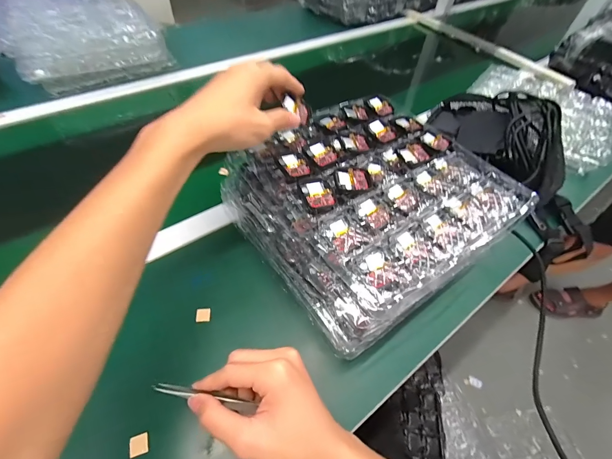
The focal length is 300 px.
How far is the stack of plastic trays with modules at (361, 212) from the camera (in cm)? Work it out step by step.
Endpoints: (335, 351), (535, 192)
Physical size ≈ 33.7 cm
Apparent size = √((535 − 335)² + (351 − 192)²) = 256 px
Depth = focal length × physical size / apparent size = 300 × 33.7 / 256 = 39.5 cm
